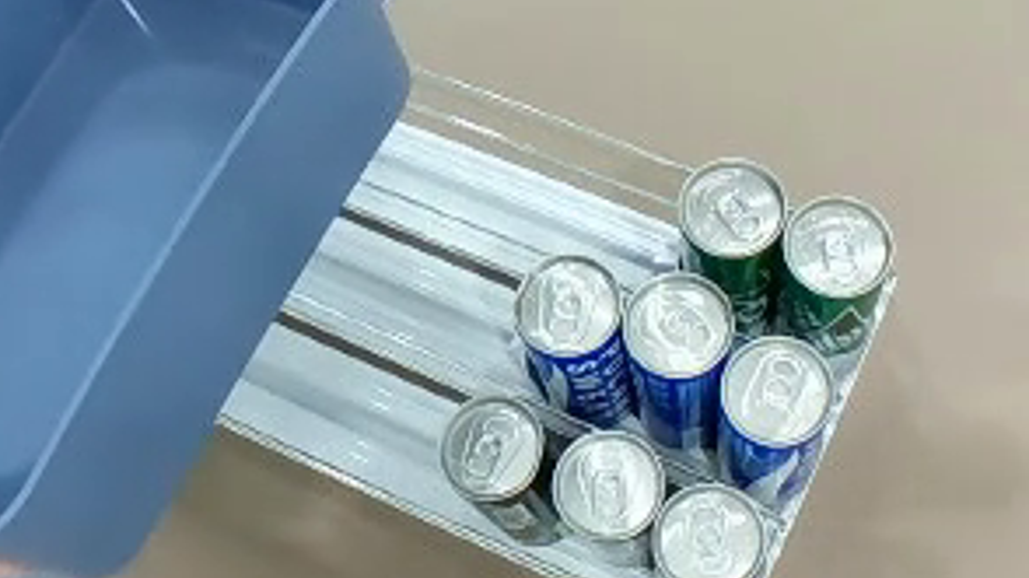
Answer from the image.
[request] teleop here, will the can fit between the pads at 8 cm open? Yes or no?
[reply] yes
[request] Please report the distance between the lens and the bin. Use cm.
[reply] 58.3
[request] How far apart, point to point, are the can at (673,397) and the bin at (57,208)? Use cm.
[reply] 31.3
